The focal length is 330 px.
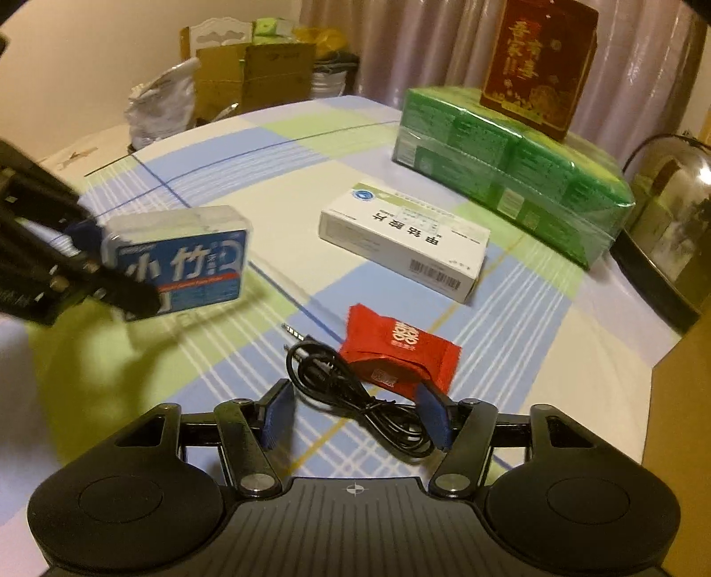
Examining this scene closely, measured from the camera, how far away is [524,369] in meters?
0.19

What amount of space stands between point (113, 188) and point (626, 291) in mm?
567

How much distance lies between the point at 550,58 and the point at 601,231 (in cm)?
18.7

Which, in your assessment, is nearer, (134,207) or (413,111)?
(134,207)

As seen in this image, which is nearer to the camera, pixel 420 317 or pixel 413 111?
pixel 420 317

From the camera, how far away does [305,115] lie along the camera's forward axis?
17.61 inches

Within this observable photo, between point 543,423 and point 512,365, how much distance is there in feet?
0.42

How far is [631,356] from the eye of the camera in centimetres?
21.4

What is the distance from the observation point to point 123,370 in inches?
5.91

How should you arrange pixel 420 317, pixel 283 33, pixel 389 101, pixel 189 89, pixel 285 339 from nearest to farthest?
pixel 285 339, pixel 420 317, pixel 189 89, pixel 283 33, pixel 389 101

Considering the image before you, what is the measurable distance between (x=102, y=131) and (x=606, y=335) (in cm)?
182.5

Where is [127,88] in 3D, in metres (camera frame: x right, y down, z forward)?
(-1.036, -1.002, 1.009)

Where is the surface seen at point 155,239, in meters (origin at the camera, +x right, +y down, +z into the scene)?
(-0.090, -0.031, 0.130)

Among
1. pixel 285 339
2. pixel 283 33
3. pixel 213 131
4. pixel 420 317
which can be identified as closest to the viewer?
pixel 285 339

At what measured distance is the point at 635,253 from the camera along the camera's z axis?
279 mm

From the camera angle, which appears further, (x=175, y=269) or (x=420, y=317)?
(x=420, y=317)

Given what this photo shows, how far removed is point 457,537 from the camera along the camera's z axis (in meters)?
0.04

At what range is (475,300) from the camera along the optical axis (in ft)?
0.75

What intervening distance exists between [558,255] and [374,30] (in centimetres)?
143.0

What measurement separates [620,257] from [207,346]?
43.4cm

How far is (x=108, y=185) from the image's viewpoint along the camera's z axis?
0.887ft

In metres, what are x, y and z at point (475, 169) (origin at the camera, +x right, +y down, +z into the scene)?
(0.125, -0.141, 0.305)

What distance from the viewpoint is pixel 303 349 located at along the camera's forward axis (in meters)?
0.16
